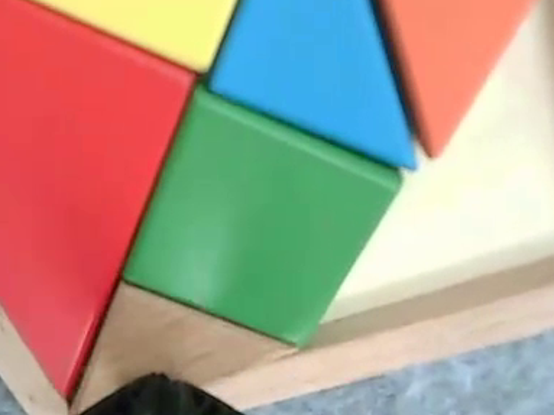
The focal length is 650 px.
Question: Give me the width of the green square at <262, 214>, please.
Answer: I'd put it at 3.4 cm.

